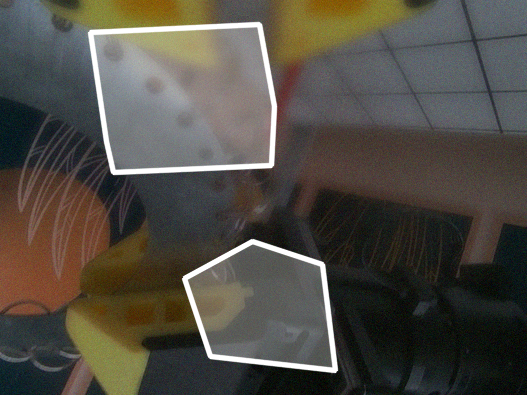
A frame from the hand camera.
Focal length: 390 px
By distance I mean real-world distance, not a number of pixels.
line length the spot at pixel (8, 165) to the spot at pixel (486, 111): 66 cm
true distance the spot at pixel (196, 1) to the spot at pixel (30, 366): 66 cm
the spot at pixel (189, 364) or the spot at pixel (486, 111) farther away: The spot at pixel (486, 111)
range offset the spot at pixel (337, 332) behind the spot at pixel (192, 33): 6 cm
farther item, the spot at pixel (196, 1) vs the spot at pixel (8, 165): The spot at pixel (8, 165)
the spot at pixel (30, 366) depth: 56 cm
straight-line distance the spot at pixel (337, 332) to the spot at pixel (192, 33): 11 cm
